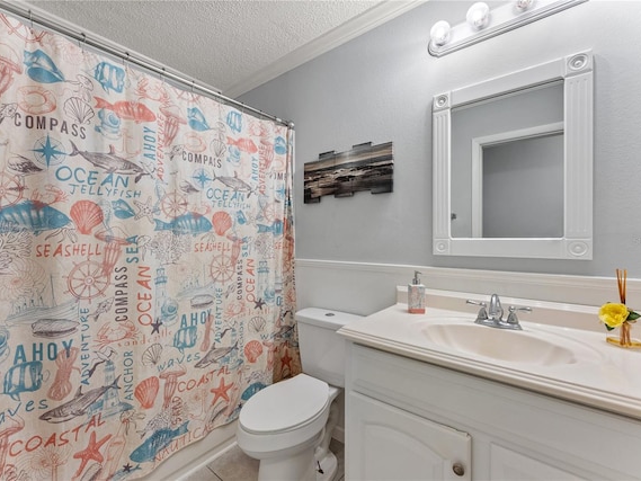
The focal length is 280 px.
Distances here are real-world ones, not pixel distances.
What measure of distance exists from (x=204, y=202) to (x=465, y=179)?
126 centimetres

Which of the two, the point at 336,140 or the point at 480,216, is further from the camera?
the point at 336,140

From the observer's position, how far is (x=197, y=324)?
141cm

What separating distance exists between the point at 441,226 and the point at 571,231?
44cm

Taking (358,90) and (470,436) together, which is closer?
(470,436)

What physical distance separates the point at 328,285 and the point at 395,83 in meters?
1.16

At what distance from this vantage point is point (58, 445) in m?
1.02

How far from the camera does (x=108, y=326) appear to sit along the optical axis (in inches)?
44.5

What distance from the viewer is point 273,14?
1440mm

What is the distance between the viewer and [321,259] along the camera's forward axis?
1.76 m

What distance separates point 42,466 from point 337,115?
2058 millimetres

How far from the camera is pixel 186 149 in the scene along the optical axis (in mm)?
1357

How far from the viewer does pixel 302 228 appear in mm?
1876

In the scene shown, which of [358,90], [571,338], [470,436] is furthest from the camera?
[358,90]

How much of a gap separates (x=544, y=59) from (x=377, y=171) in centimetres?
76

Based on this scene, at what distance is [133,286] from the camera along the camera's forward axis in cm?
118

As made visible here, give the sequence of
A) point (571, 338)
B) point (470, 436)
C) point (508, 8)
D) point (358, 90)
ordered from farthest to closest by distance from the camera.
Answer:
point (358, 90)
point (508, 8)
point (571, 338)
point (470, 436)

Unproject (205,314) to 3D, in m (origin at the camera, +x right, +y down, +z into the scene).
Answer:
(-0.61, 0.39, 1.44)

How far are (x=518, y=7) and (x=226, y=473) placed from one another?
2458mm

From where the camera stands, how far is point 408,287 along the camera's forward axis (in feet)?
4.08

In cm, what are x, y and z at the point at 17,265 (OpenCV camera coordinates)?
(-107, 9, 95)

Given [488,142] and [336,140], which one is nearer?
[488,142]

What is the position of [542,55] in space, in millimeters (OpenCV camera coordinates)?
(850, -711, 1095)
